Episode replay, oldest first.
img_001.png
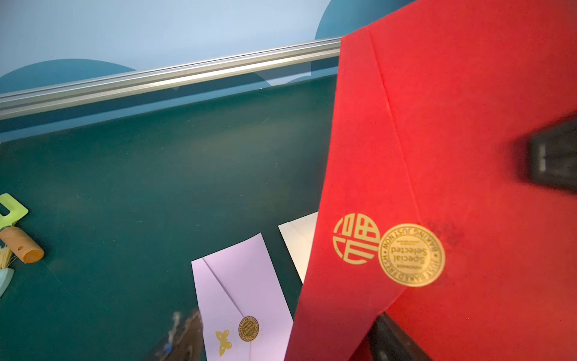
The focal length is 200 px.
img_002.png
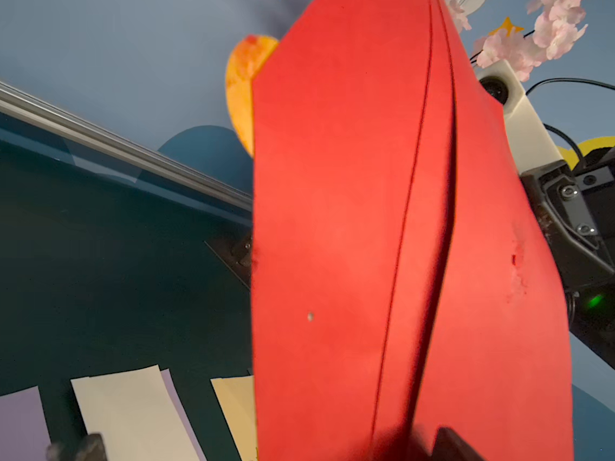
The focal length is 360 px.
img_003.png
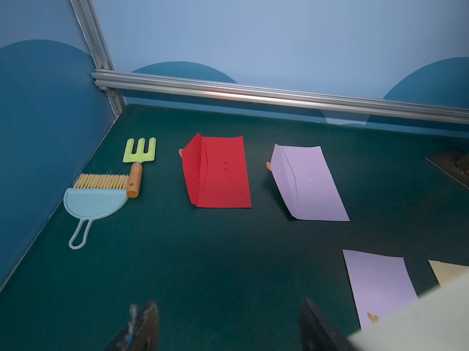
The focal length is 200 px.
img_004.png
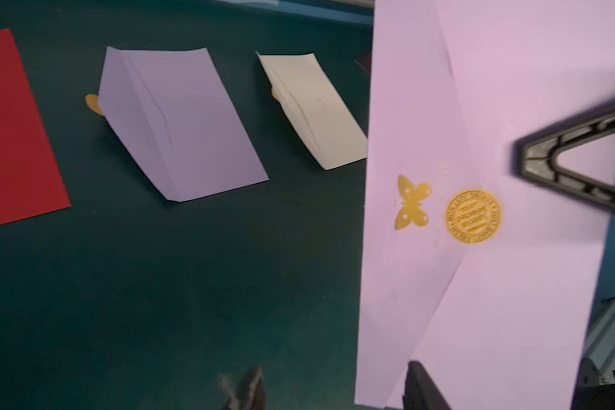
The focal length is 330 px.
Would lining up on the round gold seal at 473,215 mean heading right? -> yes
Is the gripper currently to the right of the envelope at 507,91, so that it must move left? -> no
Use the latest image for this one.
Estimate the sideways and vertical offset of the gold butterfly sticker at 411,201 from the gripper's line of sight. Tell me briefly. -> Go 3.5 centimeters to the right and 1.3 centimeters up.
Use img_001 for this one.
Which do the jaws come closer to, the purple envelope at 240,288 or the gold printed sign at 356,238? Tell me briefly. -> The gold printed sign, it's closer.
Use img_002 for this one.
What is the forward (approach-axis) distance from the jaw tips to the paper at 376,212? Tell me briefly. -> I'd say 2.2 centimeters.
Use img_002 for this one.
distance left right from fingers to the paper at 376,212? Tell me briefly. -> Around 2.7 centimeters to the right.
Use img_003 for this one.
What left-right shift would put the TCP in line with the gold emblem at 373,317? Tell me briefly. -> I'd say 21.7 centimeters to the right.
